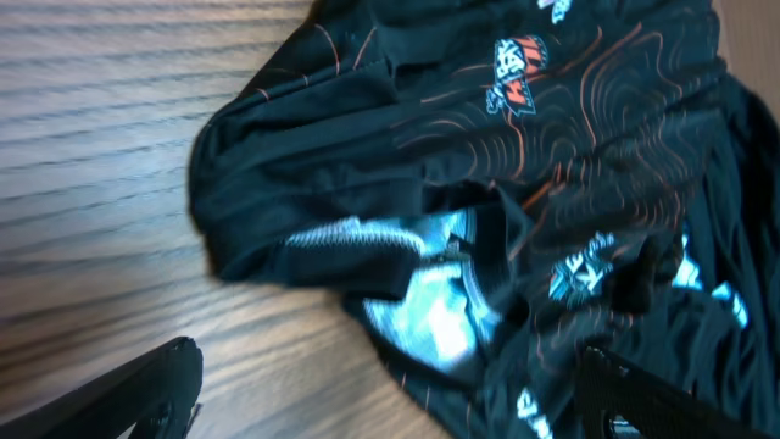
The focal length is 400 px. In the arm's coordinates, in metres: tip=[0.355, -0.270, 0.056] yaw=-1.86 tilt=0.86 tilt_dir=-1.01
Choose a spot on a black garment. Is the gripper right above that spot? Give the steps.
Black garment: pixel (396, 134)
Where the gripper would land: (281, 331)
Offset right in the image ≈ 0.046 m
Offset up in the image ≈ 0.085 m
Image right, in the arm's axes = (cos(yaw), sin(yaw)) = (cos(-1.86), sin(-1.86)) = (-0.285, -0.958)
Image up, in the arm's axes = (-sin(yaw), cos(yaw)) = (0.958, -0.285)
Move = offset right × image right + offset up × image up = 0.046 × (-0.285, -0.958) + 0.085 × (0.958, -0.285) = (0.068, -0.068) m
Goal = tip + move = (0.355, -0.270) + (0.068, -0.068) = (0.423, -0.338) m
Length of the move = √(0.068² + (-0.068)²) = 0.096 m
Lined up (within 0.02 m)? 0.096 ≥ 0.02, so no
